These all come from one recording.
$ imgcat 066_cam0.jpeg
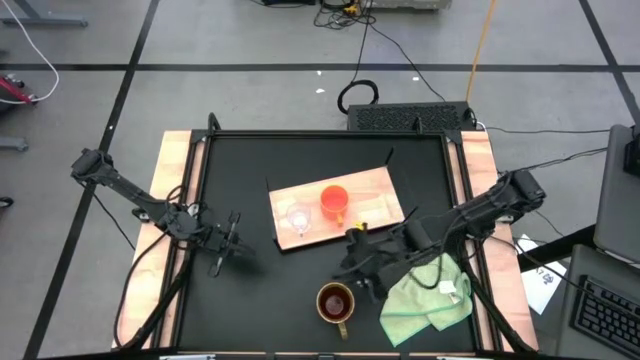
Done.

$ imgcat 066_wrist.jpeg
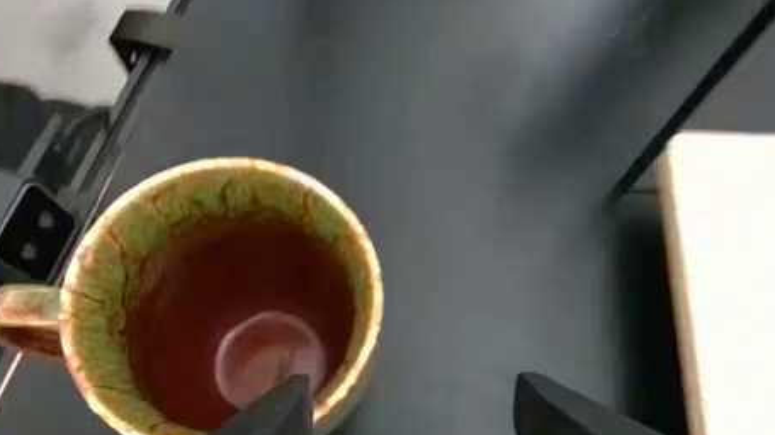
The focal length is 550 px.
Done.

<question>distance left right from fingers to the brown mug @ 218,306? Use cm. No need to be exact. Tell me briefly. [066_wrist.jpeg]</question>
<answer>For the brown mug @ 218,306: 8 cm left.</answer>
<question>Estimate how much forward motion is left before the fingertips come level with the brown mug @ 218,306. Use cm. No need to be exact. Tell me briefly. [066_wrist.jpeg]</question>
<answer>14 cm from the fingertips.</answer>
